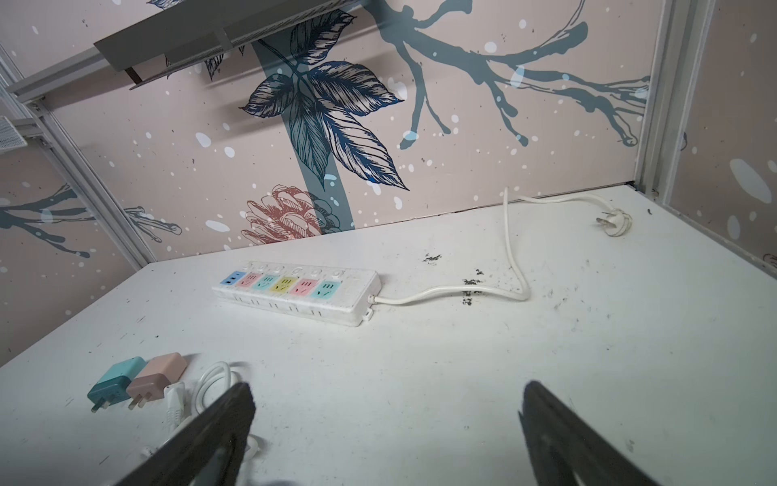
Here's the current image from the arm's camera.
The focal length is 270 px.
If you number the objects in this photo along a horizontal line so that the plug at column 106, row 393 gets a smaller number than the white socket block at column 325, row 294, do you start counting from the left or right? Left
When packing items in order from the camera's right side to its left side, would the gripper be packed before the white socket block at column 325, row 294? Yes
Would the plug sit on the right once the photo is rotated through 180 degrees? Yes
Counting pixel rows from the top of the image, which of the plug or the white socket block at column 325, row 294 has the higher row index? The plug
